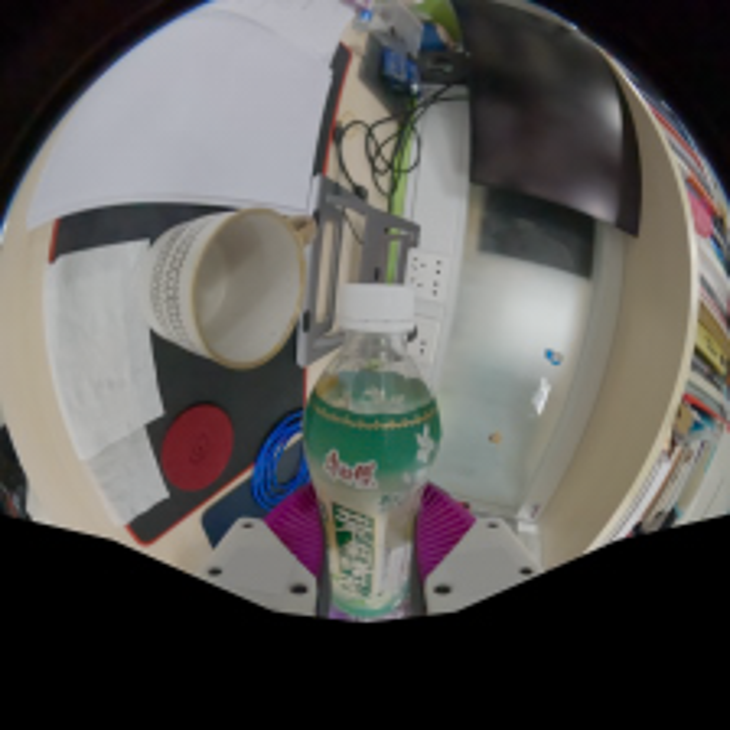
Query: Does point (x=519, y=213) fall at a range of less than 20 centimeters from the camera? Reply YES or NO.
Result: NO
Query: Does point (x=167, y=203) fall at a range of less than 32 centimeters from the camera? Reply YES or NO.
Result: YES
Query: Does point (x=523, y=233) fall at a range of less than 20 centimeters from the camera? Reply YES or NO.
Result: NO
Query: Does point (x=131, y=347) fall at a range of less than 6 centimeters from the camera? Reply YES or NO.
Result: NO
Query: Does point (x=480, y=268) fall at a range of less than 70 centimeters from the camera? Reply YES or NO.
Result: YES
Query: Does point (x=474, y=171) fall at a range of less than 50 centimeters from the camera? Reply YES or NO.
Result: YES
